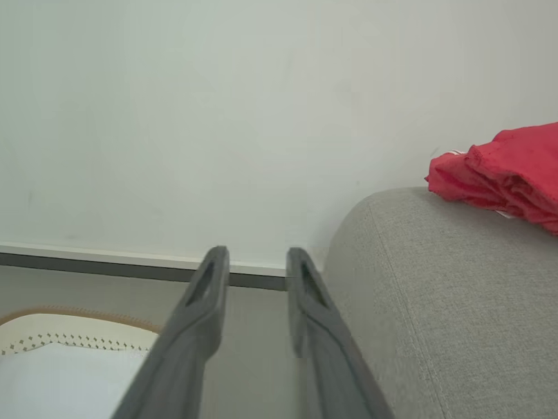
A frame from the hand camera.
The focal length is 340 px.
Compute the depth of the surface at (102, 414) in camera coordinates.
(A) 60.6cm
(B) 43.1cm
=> (B)
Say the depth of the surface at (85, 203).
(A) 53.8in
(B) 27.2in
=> (B)
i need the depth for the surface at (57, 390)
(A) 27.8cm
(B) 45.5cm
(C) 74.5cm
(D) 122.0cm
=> (B)
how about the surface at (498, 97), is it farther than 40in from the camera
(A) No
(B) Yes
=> (A)
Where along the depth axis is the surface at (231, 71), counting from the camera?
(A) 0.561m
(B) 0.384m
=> (A)
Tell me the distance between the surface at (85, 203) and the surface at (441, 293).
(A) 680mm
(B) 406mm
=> (A)
